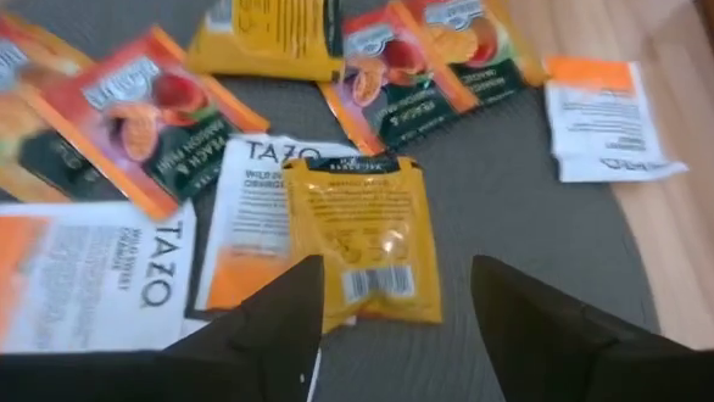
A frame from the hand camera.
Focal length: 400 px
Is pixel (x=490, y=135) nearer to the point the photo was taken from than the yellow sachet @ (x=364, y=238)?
no
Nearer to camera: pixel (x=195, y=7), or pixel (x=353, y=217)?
pixel (x=353, y=217)
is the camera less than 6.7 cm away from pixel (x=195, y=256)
no
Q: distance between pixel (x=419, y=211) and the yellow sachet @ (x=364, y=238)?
around 3.1 cm
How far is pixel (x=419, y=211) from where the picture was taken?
around 17.7 cm
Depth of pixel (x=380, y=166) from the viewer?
around 18.2 cm
